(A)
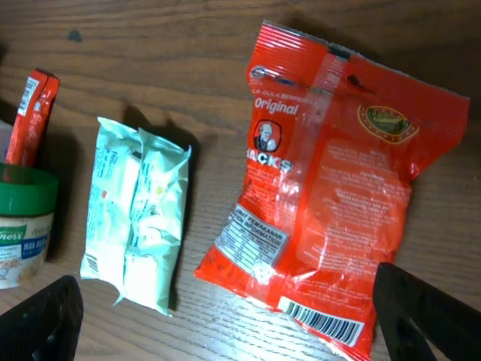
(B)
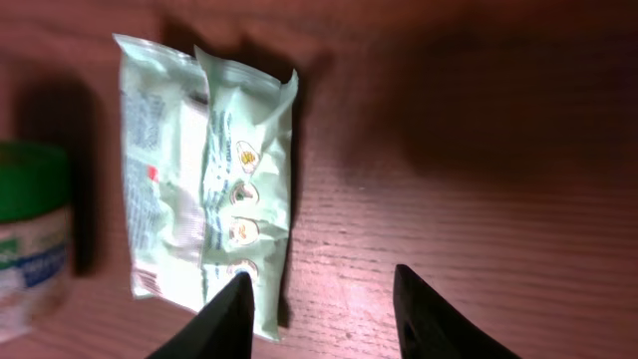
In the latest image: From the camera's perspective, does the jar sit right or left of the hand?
left
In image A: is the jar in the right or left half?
left
